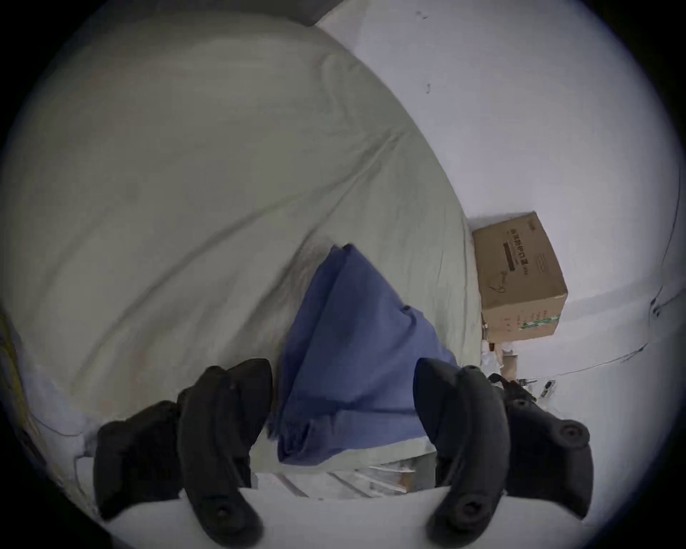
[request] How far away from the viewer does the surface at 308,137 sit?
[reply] Looks like 19.2cm.
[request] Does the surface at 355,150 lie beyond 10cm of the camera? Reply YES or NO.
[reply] YES
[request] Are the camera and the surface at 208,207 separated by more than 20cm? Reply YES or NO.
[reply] NO
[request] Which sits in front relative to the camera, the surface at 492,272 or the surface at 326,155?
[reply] The surface at 326,155 is closer to the camera.
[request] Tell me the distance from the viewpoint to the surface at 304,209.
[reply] Around 16.6cm.
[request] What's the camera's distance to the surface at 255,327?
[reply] I'd say 11.5cm.
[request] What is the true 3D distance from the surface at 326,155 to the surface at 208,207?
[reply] About 15.1cm.
